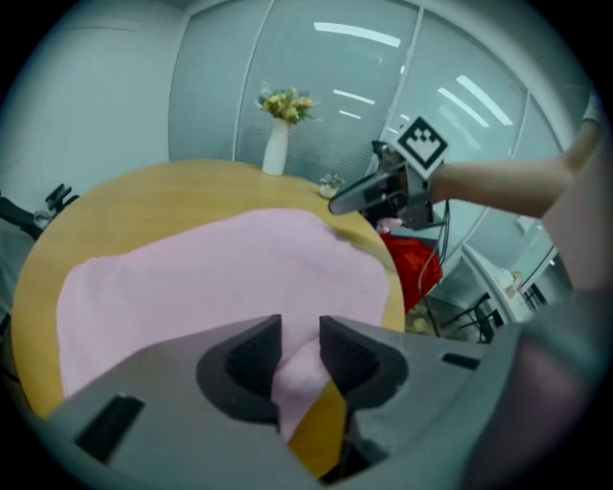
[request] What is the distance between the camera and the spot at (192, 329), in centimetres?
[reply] 11.0
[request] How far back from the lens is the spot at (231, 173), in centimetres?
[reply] 47.8
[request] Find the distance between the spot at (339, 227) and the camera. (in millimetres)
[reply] 357
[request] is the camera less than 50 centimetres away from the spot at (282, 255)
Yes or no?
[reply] Yes
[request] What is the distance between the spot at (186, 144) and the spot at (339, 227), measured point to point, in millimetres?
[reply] 1872
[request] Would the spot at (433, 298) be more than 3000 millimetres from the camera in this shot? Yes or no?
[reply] No
